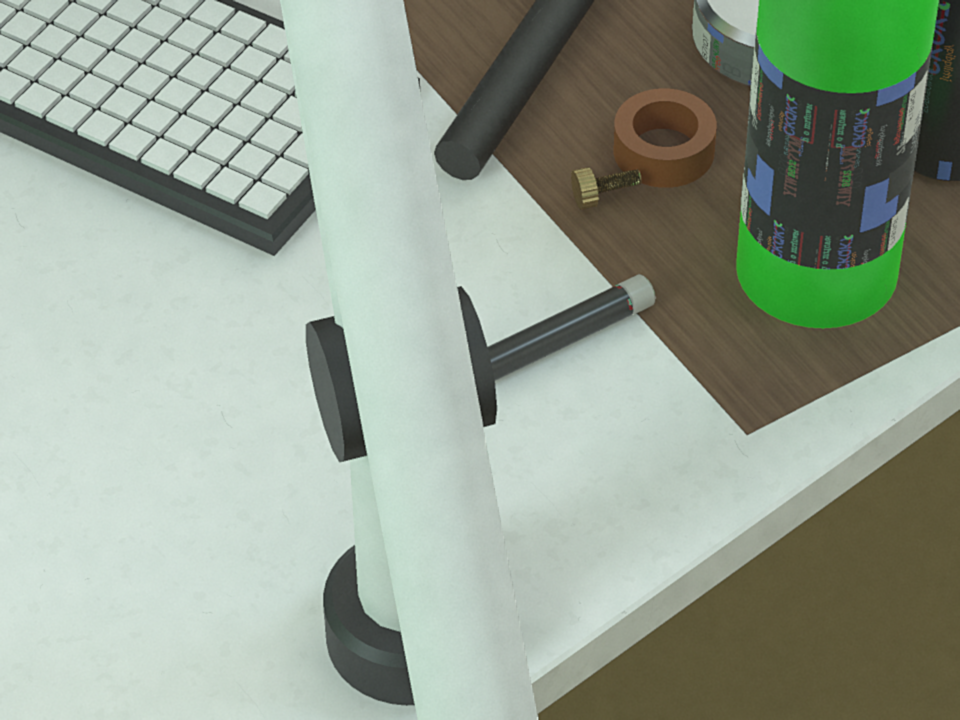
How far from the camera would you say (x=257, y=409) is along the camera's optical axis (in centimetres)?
132.4

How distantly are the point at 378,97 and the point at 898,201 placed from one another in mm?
370

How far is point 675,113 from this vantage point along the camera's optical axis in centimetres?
143.1

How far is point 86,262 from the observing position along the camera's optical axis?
4.543 feet

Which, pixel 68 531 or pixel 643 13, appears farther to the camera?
pixel 643 13

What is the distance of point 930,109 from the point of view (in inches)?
54.31

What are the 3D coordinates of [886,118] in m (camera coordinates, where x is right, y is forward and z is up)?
(0.175, 1.257, 0.104)

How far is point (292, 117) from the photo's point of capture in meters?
1.424

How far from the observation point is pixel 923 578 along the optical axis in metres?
2.045

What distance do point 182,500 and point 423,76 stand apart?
289 millimetres

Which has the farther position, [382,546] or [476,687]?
[382,546]

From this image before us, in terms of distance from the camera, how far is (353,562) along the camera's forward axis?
122.3 centimetres

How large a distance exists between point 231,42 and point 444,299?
0.471 meters

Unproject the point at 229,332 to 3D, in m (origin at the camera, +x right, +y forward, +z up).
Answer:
(-0.116, 1.355, 0.013)

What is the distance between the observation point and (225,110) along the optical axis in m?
1.428

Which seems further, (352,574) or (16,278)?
(16,278)

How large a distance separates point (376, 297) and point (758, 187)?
0.340 metres
